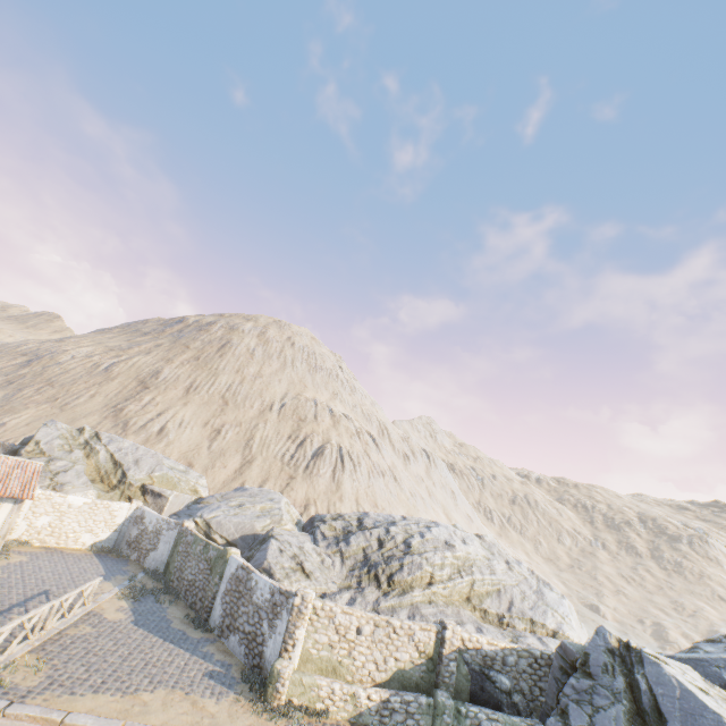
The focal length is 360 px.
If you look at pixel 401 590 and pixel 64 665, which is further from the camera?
pixel 401 590

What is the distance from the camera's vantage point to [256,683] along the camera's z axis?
1284 centimetres

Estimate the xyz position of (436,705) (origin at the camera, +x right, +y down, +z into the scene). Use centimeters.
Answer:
(259, 1210, 1284)

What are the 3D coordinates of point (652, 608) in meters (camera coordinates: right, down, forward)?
(61.18, 51.84, 76.62)

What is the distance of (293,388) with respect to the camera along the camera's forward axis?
7644 cm

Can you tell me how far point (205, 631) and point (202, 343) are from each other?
7066cm

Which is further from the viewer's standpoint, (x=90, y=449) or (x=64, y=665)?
(x=90, y=449)

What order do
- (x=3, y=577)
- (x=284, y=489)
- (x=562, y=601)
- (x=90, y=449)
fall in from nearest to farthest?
1. (x=3, y=577)
2. (x=562, y=601)
3. (x=90, y=449)
4. (x=284, y=489)

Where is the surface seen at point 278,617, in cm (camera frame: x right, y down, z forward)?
(-326, 983, 1402)

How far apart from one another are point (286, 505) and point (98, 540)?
483 inches

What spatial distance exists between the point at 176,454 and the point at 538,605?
44.1 meters

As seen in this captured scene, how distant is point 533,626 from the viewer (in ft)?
62.3

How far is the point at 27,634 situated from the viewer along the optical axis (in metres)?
11.8

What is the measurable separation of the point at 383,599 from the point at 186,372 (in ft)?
195

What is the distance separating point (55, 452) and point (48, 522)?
7680 mm

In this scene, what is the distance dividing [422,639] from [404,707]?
2.14 m

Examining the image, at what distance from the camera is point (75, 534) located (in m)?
23.1

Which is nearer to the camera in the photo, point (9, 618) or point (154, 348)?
point (9, 618)

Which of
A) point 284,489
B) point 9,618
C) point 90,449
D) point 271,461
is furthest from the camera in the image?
point 271,461

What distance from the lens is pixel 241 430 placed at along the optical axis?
5712cm

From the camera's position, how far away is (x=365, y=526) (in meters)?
26.0

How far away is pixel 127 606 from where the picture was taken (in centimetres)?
1677

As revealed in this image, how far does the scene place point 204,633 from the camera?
15977mm
